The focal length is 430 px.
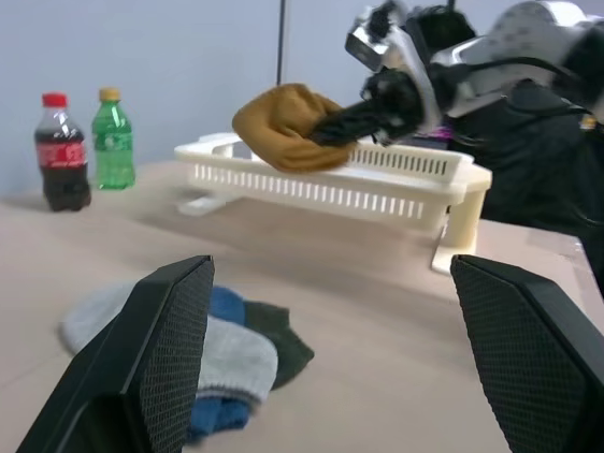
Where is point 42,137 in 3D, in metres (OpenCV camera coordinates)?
(-0.328, -0.112, 0.526)

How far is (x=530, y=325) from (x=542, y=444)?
19mm

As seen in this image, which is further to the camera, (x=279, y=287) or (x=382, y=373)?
(x=279, y=287)

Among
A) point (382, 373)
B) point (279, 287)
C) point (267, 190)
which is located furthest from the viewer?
point (267, 190)

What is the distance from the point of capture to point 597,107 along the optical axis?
0.32 metres

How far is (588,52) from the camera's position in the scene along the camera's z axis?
0.30 metres

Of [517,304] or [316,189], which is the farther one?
[316,189]

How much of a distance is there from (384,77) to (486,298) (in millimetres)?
306

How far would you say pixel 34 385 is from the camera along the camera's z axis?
0.26m

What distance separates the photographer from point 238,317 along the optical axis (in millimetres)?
316

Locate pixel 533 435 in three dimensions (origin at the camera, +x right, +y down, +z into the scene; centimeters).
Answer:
(3.9, 3.5, 6.9)

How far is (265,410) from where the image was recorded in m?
0.26

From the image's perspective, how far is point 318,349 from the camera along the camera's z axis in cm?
32.7

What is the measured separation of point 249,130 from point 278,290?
0.16 metres

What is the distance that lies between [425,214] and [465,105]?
0.402ft

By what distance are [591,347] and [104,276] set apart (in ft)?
1.38

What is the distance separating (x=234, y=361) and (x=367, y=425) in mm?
92

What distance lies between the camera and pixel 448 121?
38.0 cm

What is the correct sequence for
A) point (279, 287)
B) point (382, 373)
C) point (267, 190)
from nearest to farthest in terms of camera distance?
point (382, 373) → point (279, 287) → point (267, 190)

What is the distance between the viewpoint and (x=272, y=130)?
0.41 meters

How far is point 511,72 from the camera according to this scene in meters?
0.34

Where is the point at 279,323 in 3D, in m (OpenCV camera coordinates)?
(-0.016, 0.073, 0.314)

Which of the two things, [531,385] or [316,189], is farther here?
[316,189]
